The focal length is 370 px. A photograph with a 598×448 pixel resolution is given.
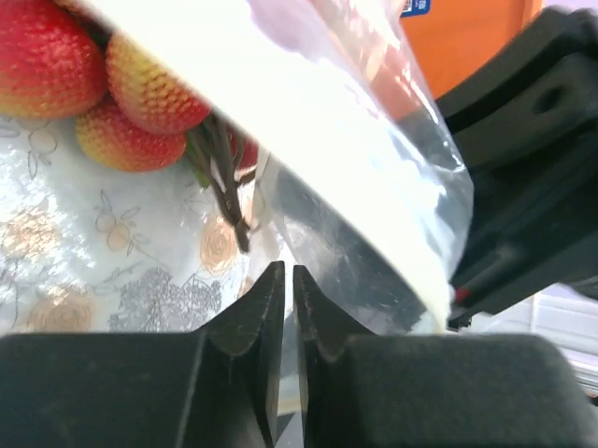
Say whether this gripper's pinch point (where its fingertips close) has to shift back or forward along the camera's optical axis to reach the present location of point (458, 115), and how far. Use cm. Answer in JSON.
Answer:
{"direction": "back", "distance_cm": 2.3}

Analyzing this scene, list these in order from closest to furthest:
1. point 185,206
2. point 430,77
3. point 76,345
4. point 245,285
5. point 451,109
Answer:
1. point 76,345
2. point 451,109
3. point 185,206
4. point 245,285
5. point 430,77

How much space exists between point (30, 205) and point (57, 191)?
0.011 meters

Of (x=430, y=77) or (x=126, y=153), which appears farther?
(x=430, y=77)

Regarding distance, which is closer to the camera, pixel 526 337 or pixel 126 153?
pixel 526 337

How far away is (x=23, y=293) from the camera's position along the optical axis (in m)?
0.135

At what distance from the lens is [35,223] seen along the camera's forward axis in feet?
0.444

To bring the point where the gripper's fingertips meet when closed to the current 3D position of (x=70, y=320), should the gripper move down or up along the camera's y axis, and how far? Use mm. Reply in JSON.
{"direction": "down", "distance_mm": 21}

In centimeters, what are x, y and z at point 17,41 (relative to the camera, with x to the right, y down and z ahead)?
(-7.7, -5.2, 10.1)

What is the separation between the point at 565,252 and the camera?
4.09 inches

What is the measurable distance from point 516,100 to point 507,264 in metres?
0.054

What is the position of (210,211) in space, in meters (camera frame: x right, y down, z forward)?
(-0.050, -0.010, 0.225)

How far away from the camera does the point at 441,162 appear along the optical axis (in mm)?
119

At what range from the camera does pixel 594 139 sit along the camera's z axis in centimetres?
8.6

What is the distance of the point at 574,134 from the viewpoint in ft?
0.295

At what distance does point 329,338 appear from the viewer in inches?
2.98

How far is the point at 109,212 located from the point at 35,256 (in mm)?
35

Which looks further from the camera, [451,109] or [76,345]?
[451,109]

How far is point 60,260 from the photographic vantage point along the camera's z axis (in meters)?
0.145

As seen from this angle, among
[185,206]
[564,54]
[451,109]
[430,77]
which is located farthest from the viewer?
[430,77]

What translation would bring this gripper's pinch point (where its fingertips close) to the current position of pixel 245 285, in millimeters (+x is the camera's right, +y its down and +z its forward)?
(-33, 25, 123)

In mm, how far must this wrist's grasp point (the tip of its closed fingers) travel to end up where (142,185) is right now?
85

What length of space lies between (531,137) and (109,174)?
0.157 meters

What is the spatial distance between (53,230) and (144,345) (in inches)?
5.32

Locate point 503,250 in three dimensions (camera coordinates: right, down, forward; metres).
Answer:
(0.070, 0.008, 0.121)

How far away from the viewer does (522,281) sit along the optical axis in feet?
0.399
